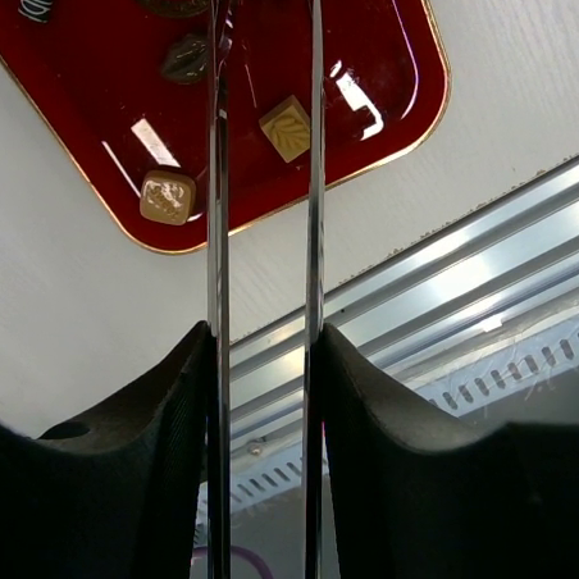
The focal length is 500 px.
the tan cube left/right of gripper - left
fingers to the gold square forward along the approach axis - 11.2 cm
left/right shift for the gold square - right by 0.9 cm
